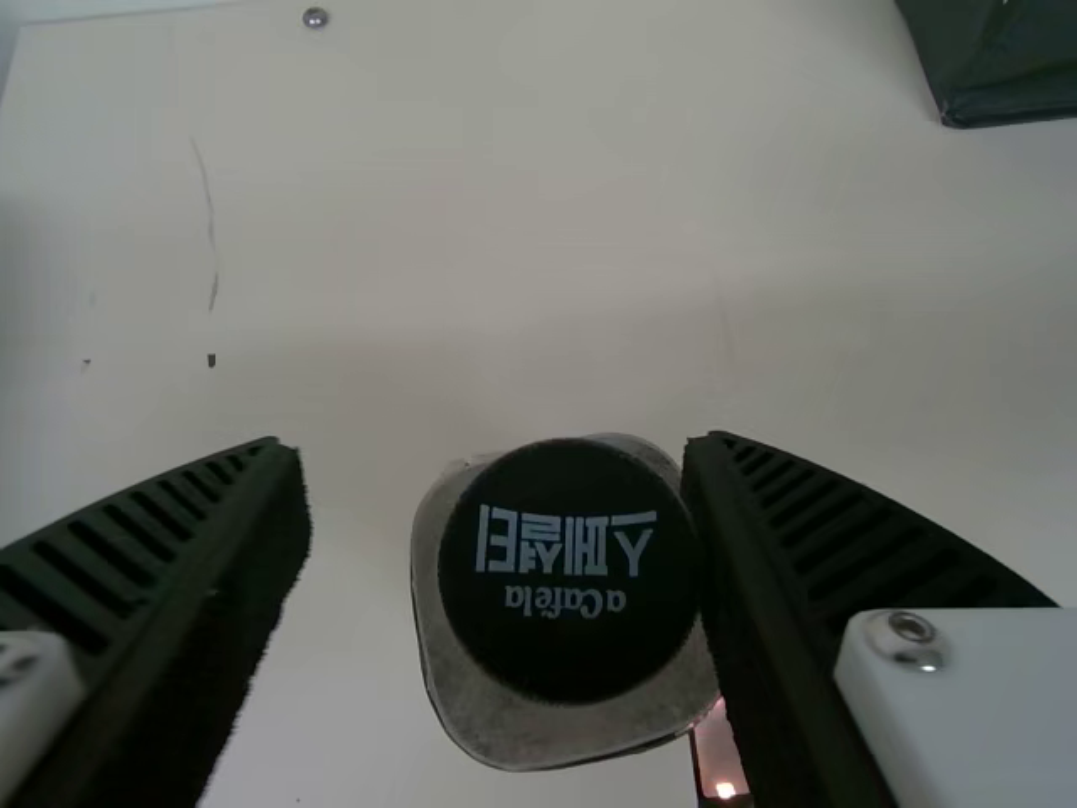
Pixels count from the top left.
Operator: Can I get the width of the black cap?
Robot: The span of the black cap from edge to edge is 3.7 cm.
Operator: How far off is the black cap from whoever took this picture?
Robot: The distance from the camera to the black cap is 9.4 cm.
